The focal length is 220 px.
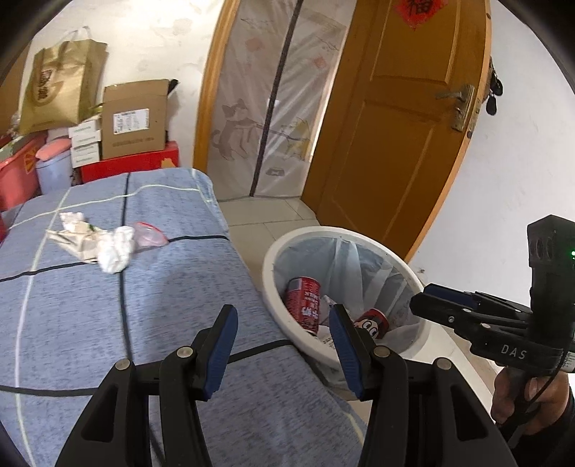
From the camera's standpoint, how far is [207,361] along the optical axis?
72mm

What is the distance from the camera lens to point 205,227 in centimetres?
29.4

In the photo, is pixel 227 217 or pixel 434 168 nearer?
pixel 434 168

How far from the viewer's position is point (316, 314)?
0.293 meters

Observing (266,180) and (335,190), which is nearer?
(335,190)

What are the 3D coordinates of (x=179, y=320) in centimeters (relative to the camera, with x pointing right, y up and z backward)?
(-9.5, -6.3, -17.7)

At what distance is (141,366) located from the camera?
67 millimetres

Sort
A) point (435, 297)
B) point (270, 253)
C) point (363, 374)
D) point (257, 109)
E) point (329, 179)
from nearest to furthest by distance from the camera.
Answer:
point (363, 374)
point (435, 297)
point (270, 253)
point (257, 109)
point (329, 179)

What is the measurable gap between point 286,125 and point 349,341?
141.4 centimetres

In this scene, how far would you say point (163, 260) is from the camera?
225 millimetres

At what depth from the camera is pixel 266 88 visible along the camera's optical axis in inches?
39.90

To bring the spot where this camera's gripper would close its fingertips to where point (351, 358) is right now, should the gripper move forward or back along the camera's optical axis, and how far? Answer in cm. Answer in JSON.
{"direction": "back", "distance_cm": 5.2}

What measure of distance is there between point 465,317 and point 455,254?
1.041m

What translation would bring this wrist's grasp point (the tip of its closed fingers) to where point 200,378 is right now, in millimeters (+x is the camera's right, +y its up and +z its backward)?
(-30, -10, 65)

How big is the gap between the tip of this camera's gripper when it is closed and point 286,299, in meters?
0.185

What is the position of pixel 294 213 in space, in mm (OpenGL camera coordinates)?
(64, 257, -1474)

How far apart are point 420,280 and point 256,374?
46.86 inches

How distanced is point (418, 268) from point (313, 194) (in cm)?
85.2

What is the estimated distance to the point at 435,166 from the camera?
567 mm

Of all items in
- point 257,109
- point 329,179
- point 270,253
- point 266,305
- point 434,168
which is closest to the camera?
point 266,305

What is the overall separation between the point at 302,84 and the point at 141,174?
1.177 metres

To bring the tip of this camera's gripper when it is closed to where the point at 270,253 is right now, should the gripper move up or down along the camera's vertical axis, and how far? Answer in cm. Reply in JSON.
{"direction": "up", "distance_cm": 3.2}

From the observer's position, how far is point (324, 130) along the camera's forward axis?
1280mm

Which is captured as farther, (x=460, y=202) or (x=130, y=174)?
(x=460, y=202)

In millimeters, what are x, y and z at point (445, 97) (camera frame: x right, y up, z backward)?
(529, 508, -445)

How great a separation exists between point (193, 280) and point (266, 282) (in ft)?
0.258

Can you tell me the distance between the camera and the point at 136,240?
0.769ft
